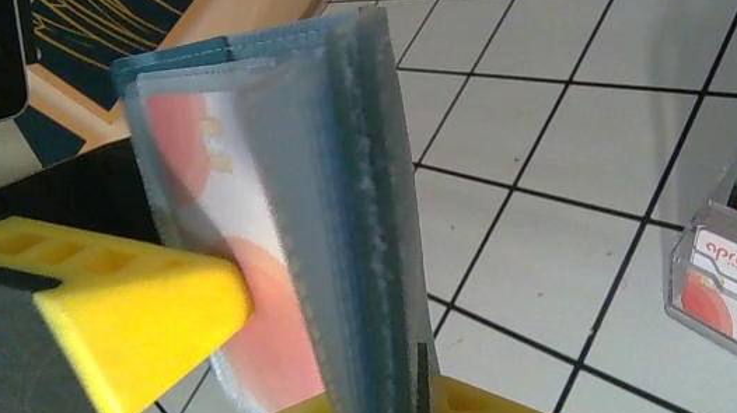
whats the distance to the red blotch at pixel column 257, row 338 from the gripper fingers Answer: About 5.2 cm
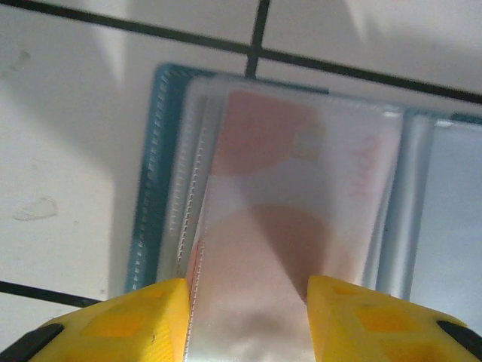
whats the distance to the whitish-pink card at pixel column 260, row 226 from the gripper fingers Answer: About 2.1 cm
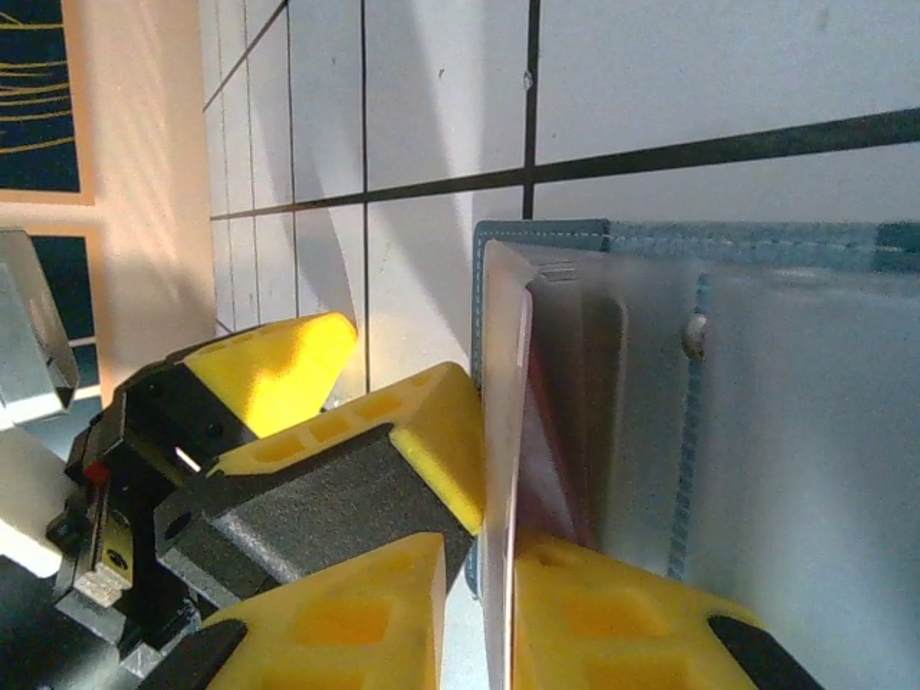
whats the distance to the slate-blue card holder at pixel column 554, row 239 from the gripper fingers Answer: About 6.9 cm
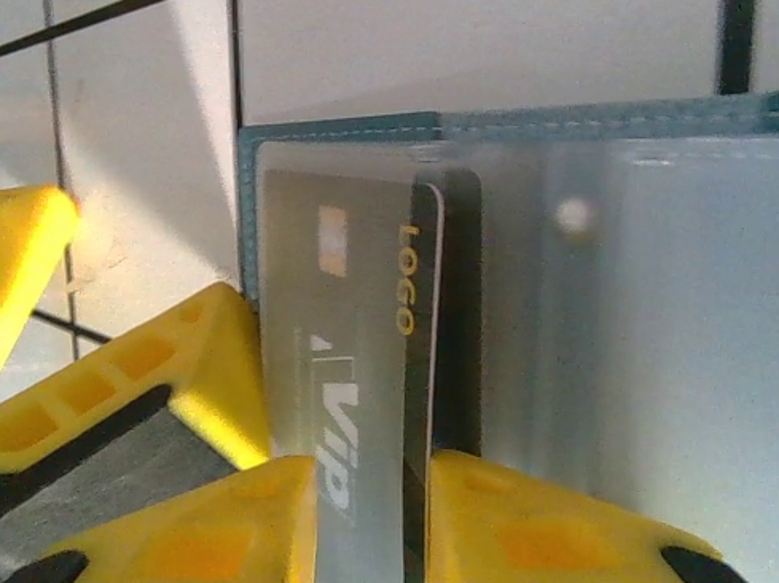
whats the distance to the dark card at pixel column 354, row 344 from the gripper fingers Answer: About 2.2 cm
